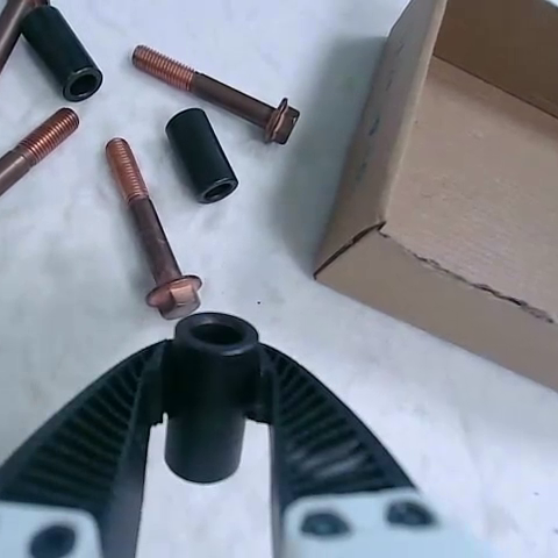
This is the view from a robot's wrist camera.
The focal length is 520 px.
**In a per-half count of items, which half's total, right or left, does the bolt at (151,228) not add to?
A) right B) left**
A

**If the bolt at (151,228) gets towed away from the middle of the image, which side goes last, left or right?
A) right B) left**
A

